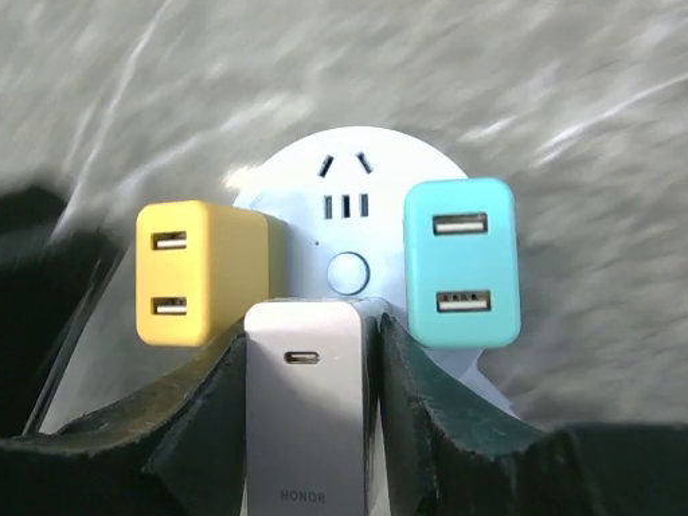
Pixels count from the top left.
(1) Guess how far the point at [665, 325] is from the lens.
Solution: Close to 176 millimetres.
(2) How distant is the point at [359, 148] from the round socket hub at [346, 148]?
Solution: About 5 millimetres.
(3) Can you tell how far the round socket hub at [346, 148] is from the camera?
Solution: The depth is 184 millimetres.
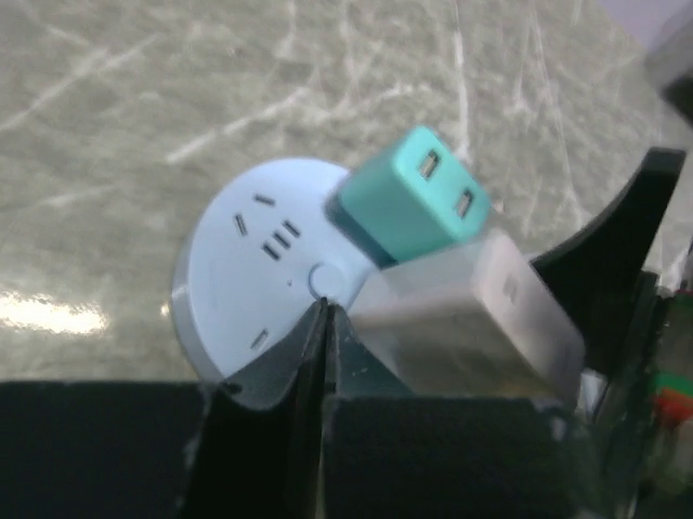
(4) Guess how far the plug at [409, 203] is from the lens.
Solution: Close to 137 millimetres.
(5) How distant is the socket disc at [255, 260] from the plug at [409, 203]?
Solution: About 54 millimetres.
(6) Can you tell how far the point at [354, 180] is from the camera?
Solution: The depth is 149 millimetres.
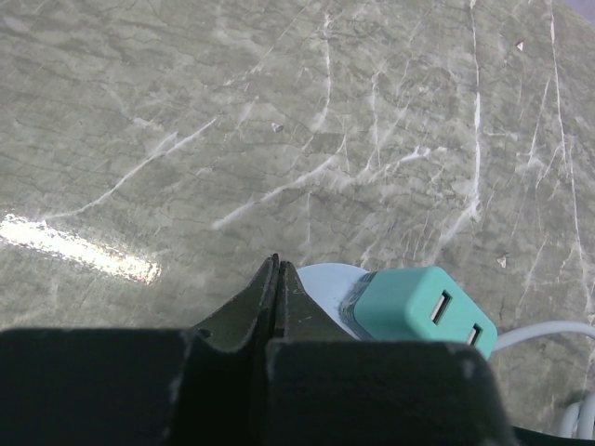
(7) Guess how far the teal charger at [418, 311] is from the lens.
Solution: Close to 130 millimetres.
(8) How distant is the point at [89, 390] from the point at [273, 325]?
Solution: About 57 millimetres.
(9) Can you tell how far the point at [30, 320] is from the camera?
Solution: The depth is 140 millimetres.
